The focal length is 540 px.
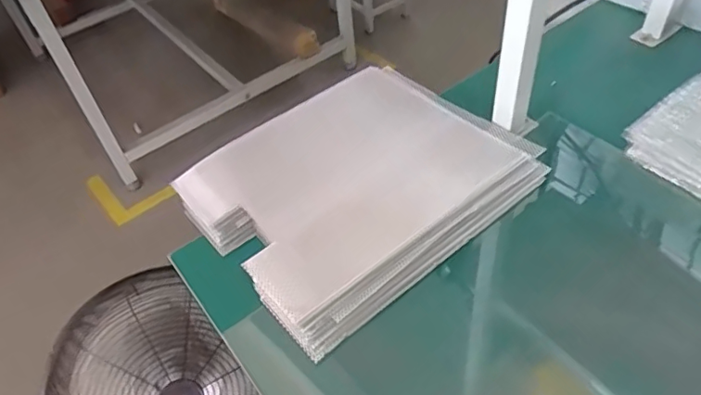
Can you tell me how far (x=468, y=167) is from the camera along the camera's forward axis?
620 mm

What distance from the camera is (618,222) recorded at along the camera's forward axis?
38.41 inches

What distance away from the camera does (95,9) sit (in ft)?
7.082

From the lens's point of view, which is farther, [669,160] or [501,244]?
[501,244]

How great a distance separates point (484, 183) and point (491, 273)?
0.426 m

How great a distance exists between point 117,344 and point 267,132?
52.3 cm

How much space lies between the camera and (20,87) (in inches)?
85.98

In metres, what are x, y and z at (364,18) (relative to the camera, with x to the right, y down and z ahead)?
(0.056, -0.705, 2.127)

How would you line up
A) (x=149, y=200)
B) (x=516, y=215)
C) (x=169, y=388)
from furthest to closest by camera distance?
(x=149, y=200) > (x=516, y=215) > (x=169, y=388)

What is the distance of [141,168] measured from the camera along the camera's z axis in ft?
5.604

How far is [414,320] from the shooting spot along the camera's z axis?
3.394 ft

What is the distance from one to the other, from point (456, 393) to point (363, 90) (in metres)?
0.615

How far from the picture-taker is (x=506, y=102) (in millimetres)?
665

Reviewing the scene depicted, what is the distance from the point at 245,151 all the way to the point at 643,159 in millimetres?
478

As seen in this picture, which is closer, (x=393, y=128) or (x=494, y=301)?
(x=393, y=128)

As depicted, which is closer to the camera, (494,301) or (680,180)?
(680,180)

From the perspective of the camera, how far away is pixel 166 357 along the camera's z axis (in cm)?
96.6

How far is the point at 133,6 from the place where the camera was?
87.21 inches

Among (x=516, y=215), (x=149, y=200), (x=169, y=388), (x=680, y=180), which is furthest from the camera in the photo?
(x=149, y=200)

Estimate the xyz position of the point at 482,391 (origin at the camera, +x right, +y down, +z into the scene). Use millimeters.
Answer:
(242, 356, 992)

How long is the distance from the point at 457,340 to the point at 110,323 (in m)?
0.634

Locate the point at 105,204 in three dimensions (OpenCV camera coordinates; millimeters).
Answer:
(-734, 21, 1621)

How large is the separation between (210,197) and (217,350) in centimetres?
42.8
